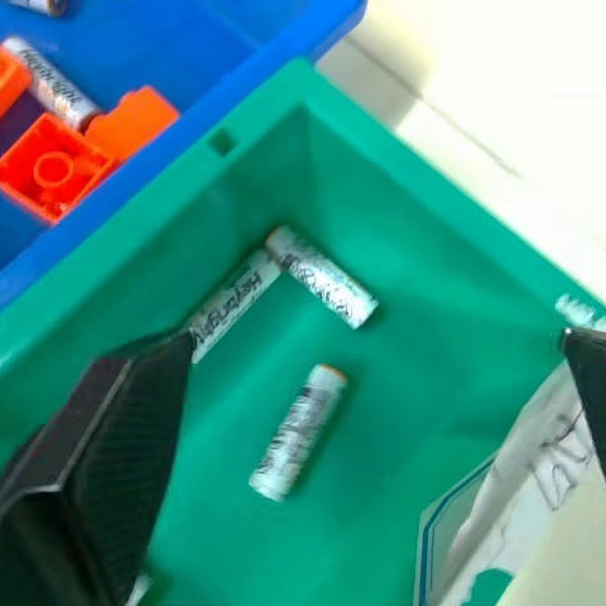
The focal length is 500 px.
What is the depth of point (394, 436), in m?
0.183
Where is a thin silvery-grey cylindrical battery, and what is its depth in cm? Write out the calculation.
Pixel: (54, 91)
Endpoints: (35, 95), (57, 70)
Span in pixels = √((57 − 35)² + (95 − 70)²) = 33 px
Actual span ≈ 1.3 cm
Distance = focal length × actual span ÷ span in pixels = 500 × 1.3 ÷ 33 = 19.7 cm
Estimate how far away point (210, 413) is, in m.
0.179
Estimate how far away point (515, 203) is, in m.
0.224
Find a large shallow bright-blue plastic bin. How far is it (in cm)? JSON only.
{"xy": [203, 51], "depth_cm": 21.6}
